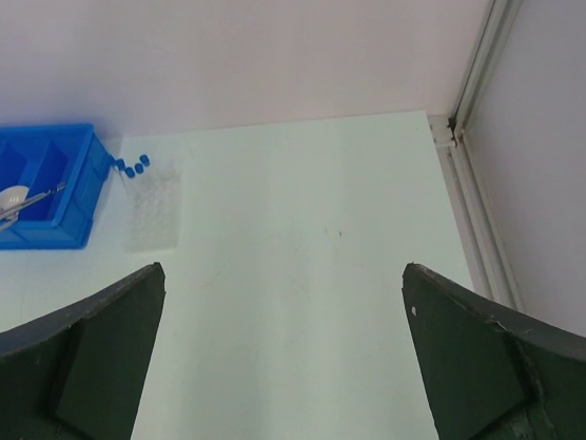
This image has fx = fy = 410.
the depth at pixel (x=213, y=233)? No need to be exact. Spell it out.
Answer: sixty-four centimetres
What's the depth of pixel (x=47, y=61) in this frame? No need to be exact. Spell it out.
Answer: sixty-two centimetres
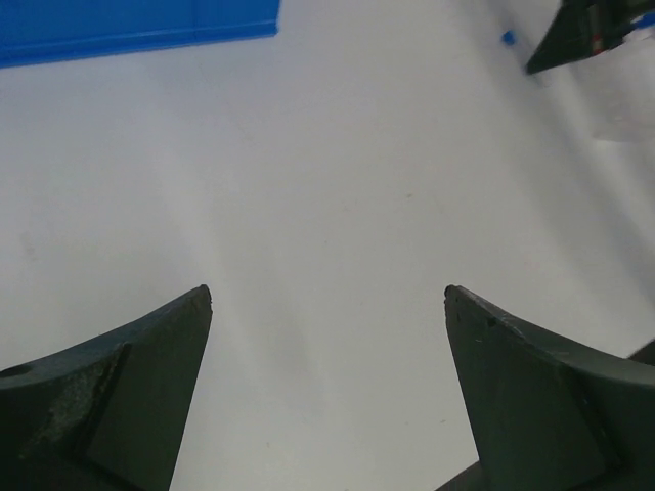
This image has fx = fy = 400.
the depth at pixel (x=56, y=63)? No need to be exact. Spell it out.
Answer: thirty-five centimetres
What's the depth of pixel (x=408, y=112) in this frame? No need to be exact. Spell it out.
Answer: forty-four centimetres
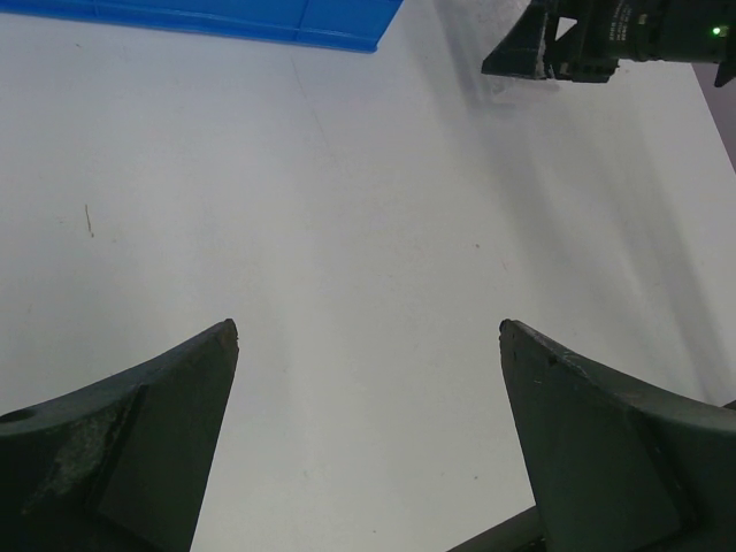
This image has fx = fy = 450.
the depth at pixel (x=85, y=316)? No need to be exact. Spell it out.
Answer: thirty-one centimetres
What's the depth of pixel (x=674, y=535) in this frame? No need to be exact. Spell it out.
Answer: seven centimetres
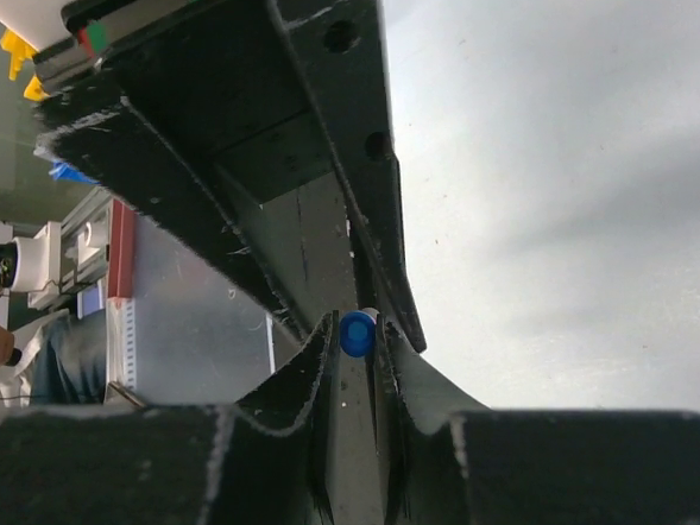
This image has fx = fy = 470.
the depth at pixel (x=619, y=254)? No need to be exact. Spell it out.
Answer: twenty-six centimetres
What's the depth of pixel (x=461, y=140) in this frame? No need to be exact. Spell it out.
Answer: thirty-five centimetres
